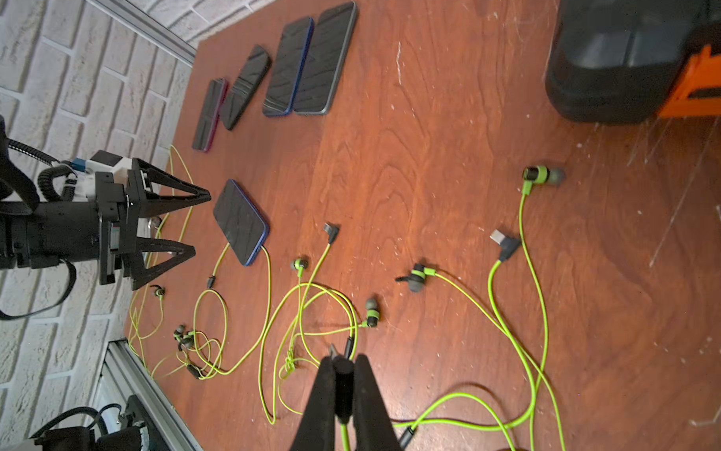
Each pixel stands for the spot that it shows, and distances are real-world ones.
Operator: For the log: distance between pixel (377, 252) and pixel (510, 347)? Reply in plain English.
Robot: A string stretched from pixel (377, 252) to pixel (510, 347) would measure 13.0 centimetres.
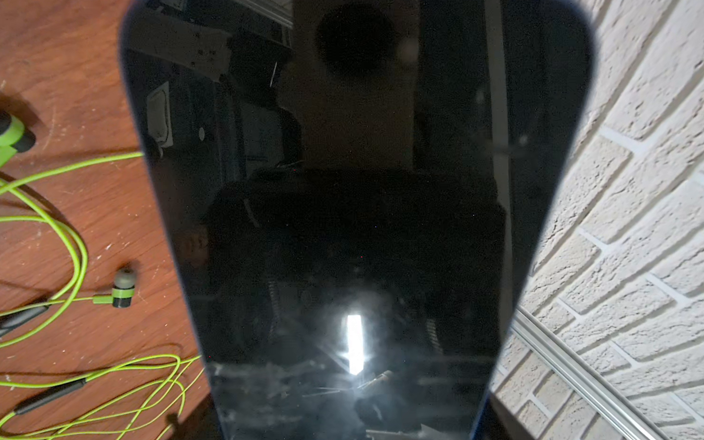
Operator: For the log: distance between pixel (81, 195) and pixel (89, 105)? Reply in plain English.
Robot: A string stretched from pixel (81, 195) to pixel (89, 105) would measure 4.7 centimetres.
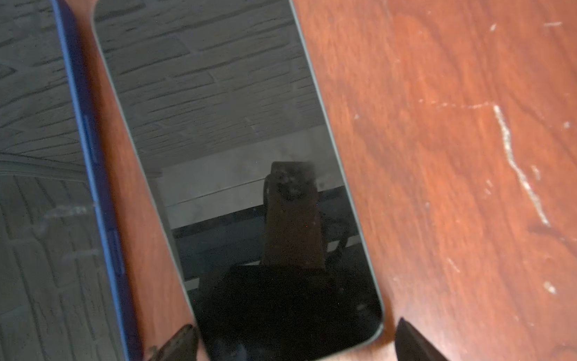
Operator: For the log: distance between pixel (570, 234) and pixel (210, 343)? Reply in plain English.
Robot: A string stretched from pixel (570, 234) to pixel (210, 343) would measure 16.5 centimetres.
